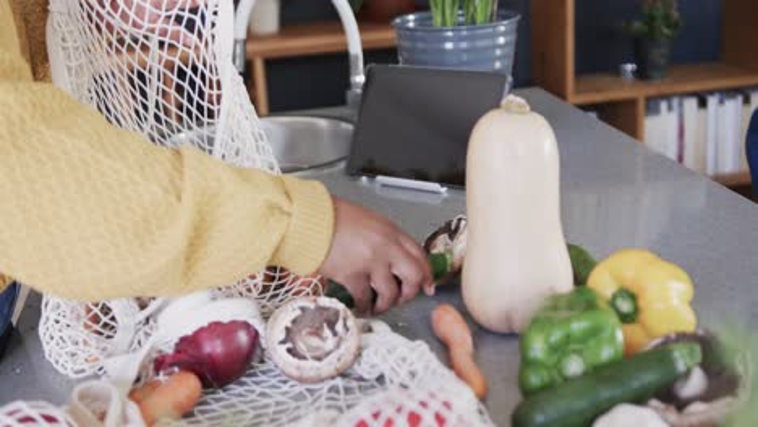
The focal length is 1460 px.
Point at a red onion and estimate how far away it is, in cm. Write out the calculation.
Location: (214, 353)
Endpoints: (156, 367), (256, 342)
Apparent span = sqrt((256 - 156)^2 + (367 - 342)^2) = 103 px
True span ≈ 9.0 cm
Depth = focal length * true span / apparent span = 1460 * 9.0 / 103 = 127.6 cm
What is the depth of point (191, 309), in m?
1.302
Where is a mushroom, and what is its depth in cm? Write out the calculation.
Location: (313, 338)
Endpoints: (266, 338), (360, 338)
Apparent span = 360 - 266 = 94 px
True span ≈ 8.0 cm
Depth = focal length * true span / apparent span = 1460 * 8.0 / 94 = 124.3 cm
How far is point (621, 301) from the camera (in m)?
1.276
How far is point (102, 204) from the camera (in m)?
1.170
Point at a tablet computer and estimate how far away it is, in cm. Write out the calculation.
Location: (420, 122)
Endpoints: (349, 157), (506, 78)
Apparent span = sqrt((506 - 349)^2 + (157 - 78)^2) = 176 px
True span ≈ 22.6 cm
Depth = focal length * true span / apparent span = 1460 * 22.6 / 176 = 187.5 cm
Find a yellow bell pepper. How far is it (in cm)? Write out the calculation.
Location: (645, 296)
Endpoints: (603, 261), (692, 330)
Apparent span = sqrt((692 - 603)^2 + (330 - 261)^2) = 113 px
True span ≈ 9.9 cm
Depth = focal length * true span / apparent span = 1460 * 9.9 / 113 = 127.9 cm
